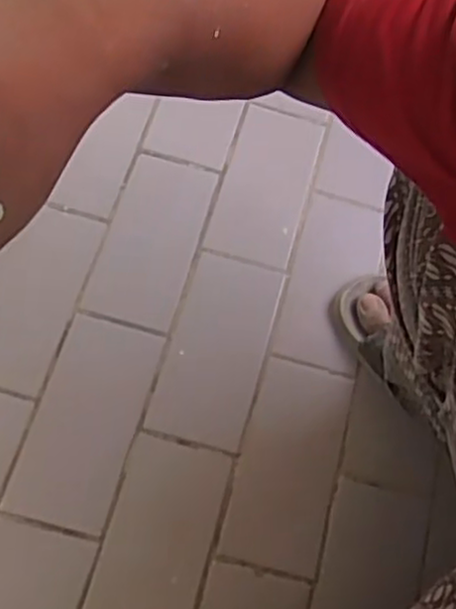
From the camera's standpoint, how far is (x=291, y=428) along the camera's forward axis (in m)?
0.767

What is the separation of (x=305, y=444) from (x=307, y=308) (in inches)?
5.60

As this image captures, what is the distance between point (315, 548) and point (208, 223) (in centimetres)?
35.1

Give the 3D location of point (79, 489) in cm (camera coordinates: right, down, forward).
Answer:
(-13.9, 17.4, 73.7)

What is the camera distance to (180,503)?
0.740 metres

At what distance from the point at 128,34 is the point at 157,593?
1.976 feet

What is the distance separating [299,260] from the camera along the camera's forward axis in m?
0.812

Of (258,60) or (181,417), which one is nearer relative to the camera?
(258,60)

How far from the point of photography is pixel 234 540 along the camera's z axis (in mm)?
732

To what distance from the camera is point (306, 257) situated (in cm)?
81.5

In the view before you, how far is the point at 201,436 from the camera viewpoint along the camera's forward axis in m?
0.755

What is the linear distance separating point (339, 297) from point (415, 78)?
0.493m

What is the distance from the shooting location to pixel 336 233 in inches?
32.48

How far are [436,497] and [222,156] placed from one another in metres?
0.438

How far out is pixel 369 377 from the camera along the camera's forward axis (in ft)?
2.525

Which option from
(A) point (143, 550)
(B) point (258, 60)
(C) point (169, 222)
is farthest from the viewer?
(C) point (169, 222)

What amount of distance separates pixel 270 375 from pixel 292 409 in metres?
0.042

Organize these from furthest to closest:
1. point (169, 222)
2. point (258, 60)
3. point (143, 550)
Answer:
point (169, 222) → point (143, 550) → point (258, 60)

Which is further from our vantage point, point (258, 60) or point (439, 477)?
point (439, 477)

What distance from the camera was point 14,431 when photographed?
74.4cm

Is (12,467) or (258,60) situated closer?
(258,60)

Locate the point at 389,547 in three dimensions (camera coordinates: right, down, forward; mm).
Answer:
(161, 238, 740)

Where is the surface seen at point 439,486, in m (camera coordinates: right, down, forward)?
(0.220, 0.187, 0.760)
